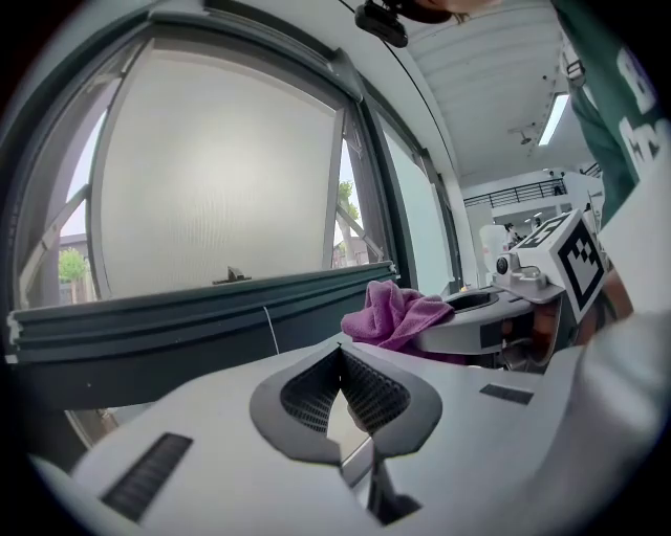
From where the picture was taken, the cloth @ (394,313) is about 12.4 centimetres away.
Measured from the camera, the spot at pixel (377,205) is 49.6 centimetres away.
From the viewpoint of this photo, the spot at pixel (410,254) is 51.1 centimetres away.
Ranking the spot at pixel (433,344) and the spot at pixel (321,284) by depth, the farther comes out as the spot at pixel (321,284).
